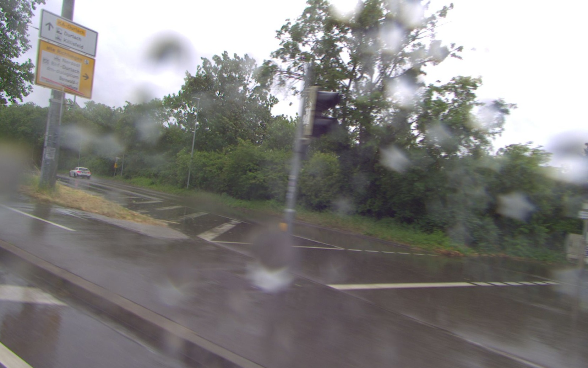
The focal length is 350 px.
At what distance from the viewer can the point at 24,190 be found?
13.4 m

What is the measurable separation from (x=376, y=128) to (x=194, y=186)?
833 inches

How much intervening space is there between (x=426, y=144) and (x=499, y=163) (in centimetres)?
356

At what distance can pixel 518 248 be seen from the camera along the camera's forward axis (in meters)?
15.2

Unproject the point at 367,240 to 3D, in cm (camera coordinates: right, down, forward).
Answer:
(335, 246, 1581)

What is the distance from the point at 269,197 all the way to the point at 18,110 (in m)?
15.0

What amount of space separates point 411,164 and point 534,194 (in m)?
6.61

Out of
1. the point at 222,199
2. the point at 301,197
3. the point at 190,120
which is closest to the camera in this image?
the point at 301,197

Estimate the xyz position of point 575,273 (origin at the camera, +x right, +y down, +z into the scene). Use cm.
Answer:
(1221, 373, 1499)

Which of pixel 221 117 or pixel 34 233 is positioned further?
pixel 221 117

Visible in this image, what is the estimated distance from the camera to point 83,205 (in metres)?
12.4

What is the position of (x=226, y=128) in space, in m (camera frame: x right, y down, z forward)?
(-6.96, -5.49, 36.25)

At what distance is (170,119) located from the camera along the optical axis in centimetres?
5132

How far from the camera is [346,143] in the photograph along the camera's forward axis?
17.7 metres

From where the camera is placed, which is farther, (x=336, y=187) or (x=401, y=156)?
(x=336, y=187)

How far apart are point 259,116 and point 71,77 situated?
29444 mm

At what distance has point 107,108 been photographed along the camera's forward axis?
47.9 ft

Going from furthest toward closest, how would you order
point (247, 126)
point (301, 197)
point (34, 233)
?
1. point (247, 126)
2. point (301, 197)
3. point (34, 233)

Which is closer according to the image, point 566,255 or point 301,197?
point 566,255

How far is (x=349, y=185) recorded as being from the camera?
19.3 metres

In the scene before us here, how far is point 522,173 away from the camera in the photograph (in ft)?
49.8

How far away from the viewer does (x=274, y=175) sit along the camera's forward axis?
79.2 ft

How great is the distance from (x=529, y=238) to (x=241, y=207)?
53.6ft
